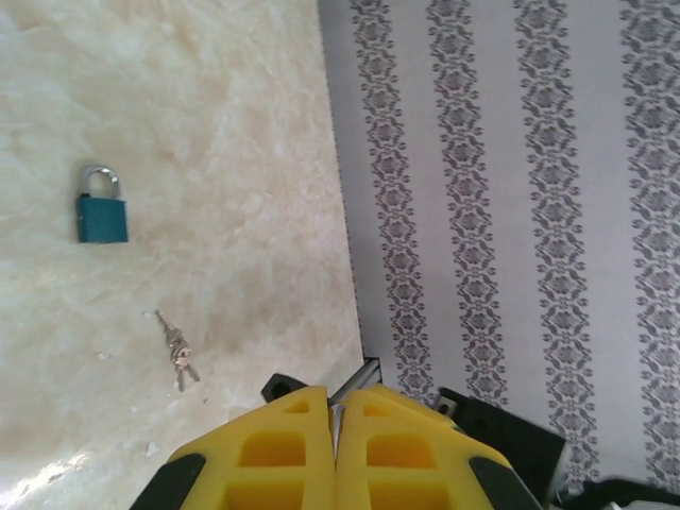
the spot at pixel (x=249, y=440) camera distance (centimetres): 7.0
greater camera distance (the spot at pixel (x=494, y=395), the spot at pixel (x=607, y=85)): spot at pixel (x=494, y=395)
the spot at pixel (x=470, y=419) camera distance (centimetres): 18.8
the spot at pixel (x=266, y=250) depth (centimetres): 53.1
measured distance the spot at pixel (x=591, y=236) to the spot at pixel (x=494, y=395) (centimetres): 32.2
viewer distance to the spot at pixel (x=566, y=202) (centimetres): 65.3
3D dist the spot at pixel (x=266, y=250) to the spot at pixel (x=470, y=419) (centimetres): 38.2
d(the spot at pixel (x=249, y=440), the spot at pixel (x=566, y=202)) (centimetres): 70.7
